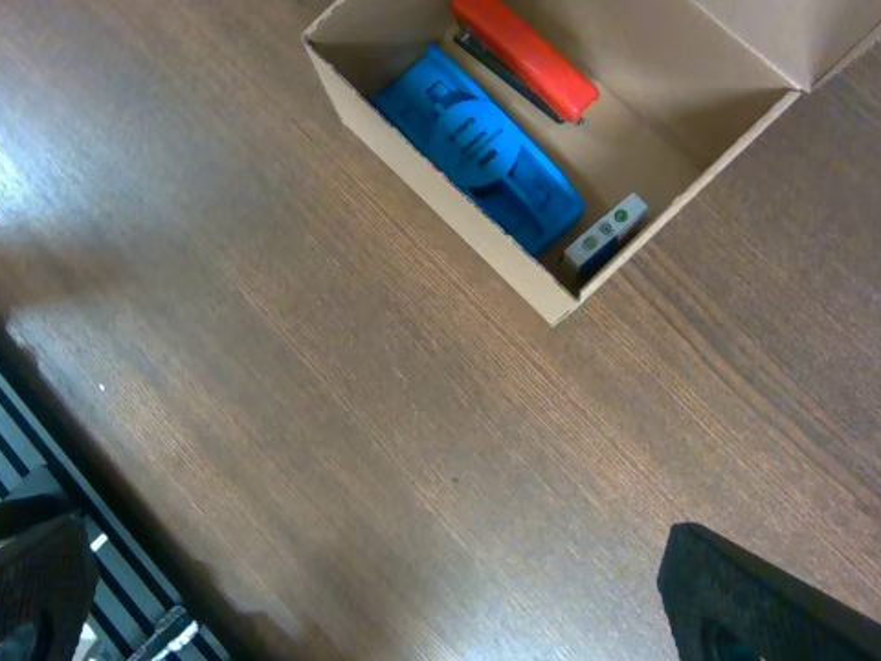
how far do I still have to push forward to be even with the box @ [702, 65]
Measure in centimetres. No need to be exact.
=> 25
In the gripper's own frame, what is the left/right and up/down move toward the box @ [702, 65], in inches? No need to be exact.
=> right 6 / up 3
